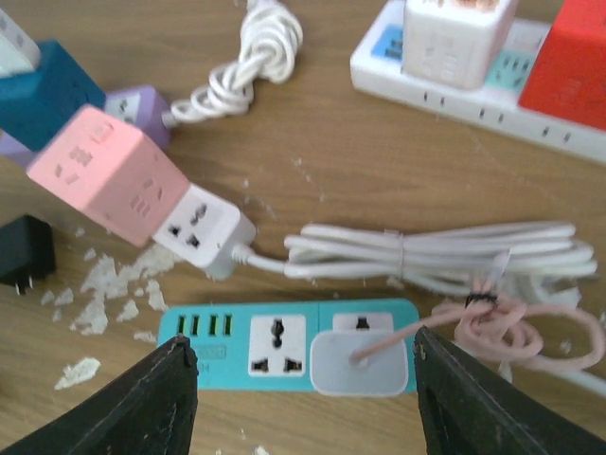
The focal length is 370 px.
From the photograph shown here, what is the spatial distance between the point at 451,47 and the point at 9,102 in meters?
0.31

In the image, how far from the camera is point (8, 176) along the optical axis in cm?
36.5

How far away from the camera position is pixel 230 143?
1.047 feet

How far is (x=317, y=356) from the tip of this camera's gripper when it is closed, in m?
0.11

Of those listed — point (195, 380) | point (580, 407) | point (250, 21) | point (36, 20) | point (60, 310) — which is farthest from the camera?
point (36, 20)

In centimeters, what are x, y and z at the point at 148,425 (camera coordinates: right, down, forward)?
(-3.3, 4.1, 7.7)

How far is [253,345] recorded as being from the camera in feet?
0.71

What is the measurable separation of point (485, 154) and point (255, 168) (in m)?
0.17

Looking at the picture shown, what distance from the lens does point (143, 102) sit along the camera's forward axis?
0.32 meters

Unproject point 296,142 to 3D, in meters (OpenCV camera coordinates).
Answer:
(-0.006, -0.071, 0.304)

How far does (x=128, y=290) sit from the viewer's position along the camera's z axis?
284 millimetres

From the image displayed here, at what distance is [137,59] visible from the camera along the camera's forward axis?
393 millimetres

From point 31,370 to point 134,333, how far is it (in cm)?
8.7

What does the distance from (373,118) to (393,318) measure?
166mm

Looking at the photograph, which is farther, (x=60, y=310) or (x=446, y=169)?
(x=60, y=310)

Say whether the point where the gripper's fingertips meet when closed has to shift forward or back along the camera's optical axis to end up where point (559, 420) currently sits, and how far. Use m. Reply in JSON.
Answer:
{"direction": "back", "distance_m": 0.038}

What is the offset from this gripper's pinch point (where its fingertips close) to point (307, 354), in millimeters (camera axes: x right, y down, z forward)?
(1, 37, 112)

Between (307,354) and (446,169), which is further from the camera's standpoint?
(446,169)

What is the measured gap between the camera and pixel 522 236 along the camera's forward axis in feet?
0.67

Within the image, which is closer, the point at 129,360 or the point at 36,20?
the point at 129,360

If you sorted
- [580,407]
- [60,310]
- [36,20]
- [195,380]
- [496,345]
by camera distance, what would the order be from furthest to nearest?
[36,20] > [60,310] > [580,407] > [496,345] > [195,380]

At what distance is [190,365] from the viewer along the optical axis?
0.09 metres

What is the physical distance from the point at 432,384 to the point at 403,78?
0.24m

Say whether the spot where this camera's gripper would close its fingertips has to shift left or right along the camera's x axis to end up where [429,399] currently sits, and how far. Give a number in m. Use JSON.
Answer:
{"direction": "right", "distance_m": 0.031}

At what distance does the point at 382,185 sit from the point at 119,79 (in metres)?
0.30

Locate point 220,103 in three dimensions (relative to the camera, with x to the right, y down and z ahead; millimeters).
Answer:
(-68, -101, 299)

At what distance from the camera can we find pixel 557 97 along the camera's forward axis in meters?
0.22
